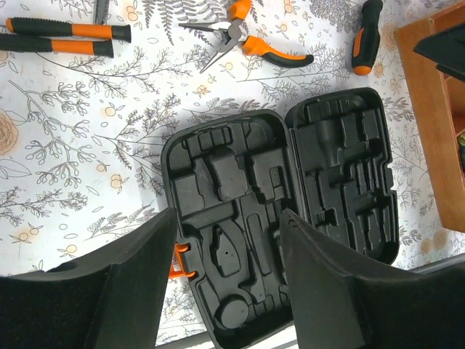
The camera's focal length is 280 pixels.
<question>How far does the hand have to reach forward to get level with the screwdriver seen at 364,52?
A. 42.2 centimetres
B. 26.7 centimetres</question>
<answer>B</answer>
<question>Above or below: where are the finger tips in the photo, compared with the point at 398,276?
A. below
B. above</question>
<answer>B</answer>
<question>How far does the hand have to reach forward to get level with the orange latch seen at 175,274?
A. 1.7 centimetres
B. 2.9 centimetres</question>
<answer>B</answer>
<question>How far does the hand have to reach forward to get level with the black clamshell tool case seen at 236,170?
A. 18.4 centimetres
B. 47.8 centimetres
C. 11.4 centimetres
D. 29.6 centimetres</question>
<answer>C</answer>
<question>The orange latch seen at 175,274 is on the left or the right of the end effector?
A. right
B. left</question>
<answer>B</answer>
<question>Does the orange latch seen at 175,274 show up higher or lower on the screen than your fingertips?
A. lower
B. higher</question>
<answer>A</answer>
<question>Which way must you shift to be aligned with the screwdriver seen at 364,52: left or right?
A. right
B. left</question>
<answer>A</answer>
